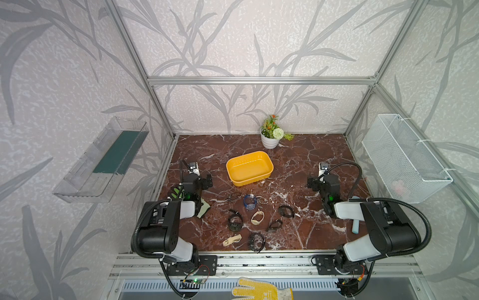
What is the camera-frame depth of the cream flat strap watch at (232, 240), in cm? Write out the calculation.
Edges: (222, 244), (241, 236)
Real size ~ 8.8 cm
Size in pixels = sqrt((241 - 222)**2 + (244 - 236)**2) = 21 px
Focal length ~ 180 px
Distance = focal length * real size / size in pixels = 180 * 8.8 / 21 = 75.4 cm
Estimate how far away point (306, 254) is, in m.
0.80
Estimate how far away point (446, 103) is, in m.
0.64
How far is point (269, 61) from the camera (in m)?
0.91
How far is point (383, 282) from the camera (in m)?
0.72
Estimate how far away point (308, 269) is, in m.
0.74
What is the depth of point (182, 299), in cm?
68.6
